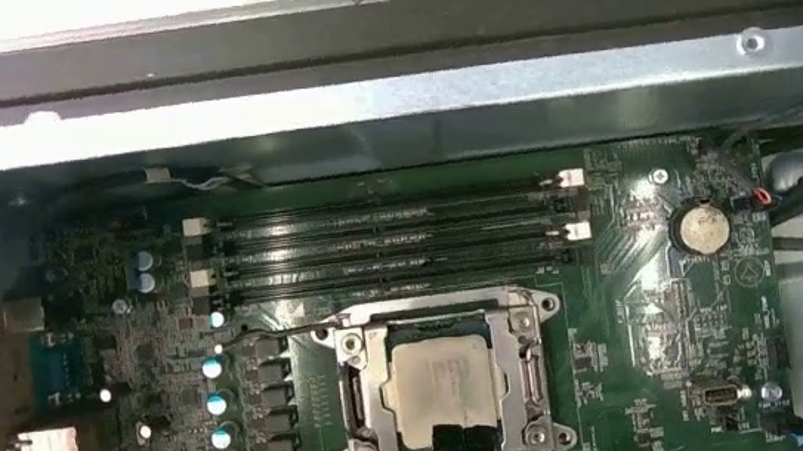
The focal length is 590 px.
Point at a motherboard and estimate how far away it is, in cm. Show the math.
Location: (262, 348)
Endpoints: (34, 393), (785, 339)
Apparent size = √((785 − 34)² + (393 − 339)²) = 753 px
Actual size ≈ 30.4 cm
Depth = focal length × actual size ÷ apparent size = 590 × 30.4 ÷ 753 = 23.8 cm
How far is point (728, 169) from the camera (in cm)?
22.7
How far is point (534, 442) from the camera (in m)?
0.235
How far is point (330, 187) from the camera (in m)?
0.242
